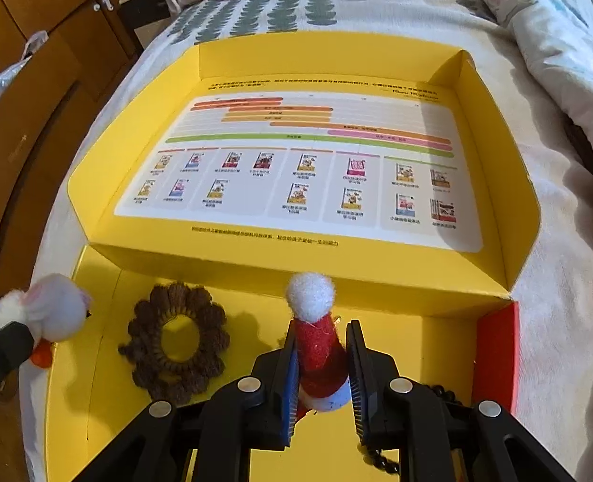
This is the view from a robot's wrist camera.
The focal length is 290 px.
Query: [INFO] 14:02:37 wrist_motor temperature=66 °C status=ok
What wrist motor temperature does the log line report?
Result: The log reports a wrist motor temperature of 66 °C.
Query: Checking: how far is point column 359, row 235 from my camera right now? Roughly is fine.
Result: 0.18 meters.
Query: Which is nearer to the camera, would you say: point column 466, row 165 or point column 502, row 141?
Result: Point column 502, row 141.
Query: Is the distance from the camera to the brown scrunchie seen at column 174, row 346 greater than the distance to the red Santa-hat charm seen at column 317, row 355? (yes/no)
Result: Yes.
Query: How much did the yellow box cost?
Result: Can't tell from the photo.
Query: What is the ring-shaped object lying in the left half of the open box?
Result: It is a dark brown, bumpy ring that looks like a scrunchie.
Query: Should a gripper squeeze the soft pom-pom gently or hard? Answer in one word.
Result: Gently
